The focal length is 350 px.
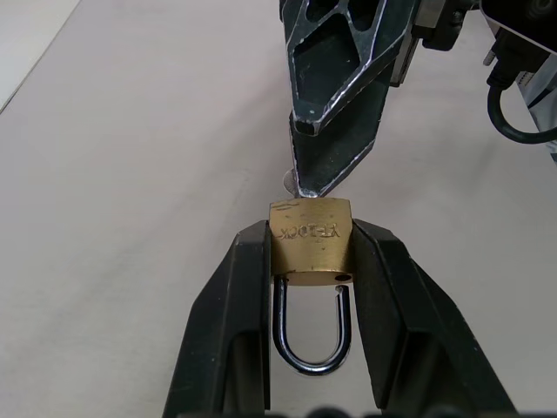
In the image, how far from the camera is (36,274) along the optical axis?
170mm

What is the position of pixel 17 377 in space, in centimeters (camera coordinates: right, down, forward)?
(-11.2, 7.2, 14.5)

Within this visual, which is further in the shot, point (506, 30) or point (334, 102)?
point (506, 30)

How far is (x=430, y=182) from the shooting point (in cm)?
21.3

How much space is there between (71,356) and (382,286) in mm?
147

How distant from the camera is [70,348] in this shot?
0.15m

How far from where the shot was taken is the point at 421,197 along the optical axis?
206 mm

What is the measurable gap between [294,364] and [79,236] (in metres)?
0.15

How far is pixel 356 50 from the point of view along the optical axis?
83 millimetres

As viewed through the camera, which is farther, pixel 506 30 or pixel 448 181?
pixel 448 181

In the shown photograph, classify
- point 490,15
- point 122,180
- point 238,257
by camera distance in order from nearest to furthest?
1. point 238,257
2. point 490,15
3. point 122,180

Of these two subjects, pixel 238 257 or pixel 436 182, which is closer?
pixel 238 257

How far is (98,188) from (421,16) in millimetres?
185

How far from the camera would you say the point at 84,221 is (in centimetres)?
18.9

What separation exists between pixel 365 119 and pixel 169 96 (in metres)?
0.19

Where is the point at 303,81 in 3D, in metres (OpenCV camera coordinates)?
(0.006, -0.032, 0.086)

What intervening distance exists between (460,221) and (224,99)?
0.17 metres

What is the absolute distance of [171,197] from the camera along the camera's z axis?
0.657 feet

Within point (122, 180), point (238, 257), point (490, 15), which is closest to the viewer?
point (238, 257)

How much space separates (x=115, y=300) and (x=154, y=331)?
0.03 meters

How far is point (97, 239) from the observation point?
0.601ft

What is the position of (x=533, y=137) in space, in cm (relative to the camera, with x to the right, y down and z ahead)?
(13.3, -3.8, 17.6)

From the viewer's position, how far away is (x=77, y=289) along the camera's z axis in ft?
0.55
